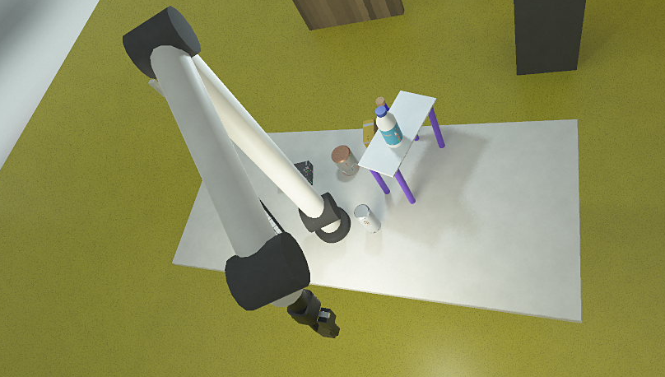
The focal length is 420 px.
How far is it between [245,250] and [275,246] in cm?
5.5

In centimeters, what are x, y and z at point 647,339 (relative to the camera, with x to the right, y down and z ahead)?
(125.7, 60.3, 168.8)

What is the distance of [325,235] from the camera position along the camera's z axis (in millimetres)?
1465

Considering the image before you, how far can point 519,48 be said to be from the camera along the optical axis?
2.266 m

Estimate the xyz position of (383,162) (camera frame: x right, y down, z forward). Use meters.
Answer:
(0.152, -0.078, 1.258)

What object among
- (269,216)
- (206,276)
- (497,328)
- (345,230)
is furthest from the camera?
(206,276)

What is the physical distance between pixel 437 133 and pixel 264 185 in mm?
730

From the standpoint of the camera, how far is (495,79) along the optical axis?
2497 mm

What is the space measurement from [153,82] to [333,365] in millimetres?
1972

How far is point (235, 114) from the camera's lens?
3.214 feet

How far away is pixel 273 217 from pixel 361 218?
431 mm

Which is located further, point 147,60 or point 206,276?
point 206,276

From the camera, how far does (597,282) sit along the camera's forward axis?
183.9cm

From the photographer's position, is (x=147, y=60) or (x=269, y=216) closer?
(x=147, y=60)

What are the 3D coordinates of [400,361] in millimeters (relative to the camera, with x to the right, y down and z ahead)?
(324, 830, 2004)

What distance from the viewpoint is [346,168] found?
5.006ft

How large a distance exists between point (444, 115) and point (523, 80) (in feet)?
1.563

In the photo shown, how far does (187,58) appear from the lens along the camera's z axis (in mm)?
805

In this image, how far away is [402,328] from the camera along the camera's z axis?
2071 millimetres

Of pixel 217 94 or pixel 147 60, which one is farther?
pixel 217 94

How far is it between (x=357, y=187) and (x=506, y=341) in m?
1.022

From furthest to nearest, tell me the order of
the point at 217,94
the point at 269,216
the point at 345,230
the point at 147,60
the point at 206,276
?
the point at 206,276 > the point at 269,216 > the point at 345,230 > the point at 217,94 > the point at 147,60

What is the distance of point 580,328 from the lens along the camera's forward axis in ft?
5.872
